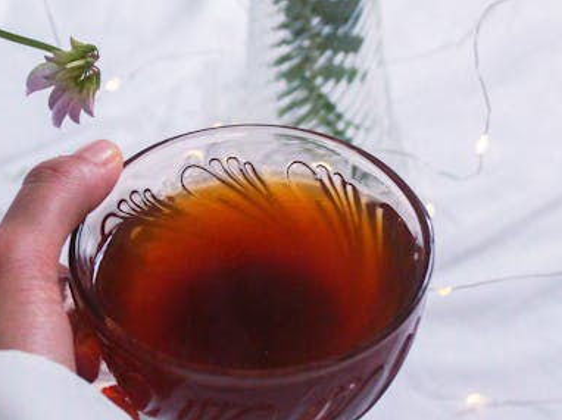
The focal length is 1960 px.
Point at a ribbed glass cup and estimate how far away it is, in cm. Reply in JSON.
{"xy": [258, 389], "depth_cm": 49.4}
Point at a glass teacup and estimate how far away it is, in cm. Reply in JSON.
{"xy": [255, 284], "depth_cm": 54.1}
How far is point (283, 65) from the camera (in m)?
0.688
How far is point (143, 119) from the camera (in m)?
0.732
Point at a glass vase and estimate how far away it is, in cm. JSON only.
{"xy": [319, 21], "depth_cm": 67.0}
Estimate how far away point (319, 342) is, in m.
0.523
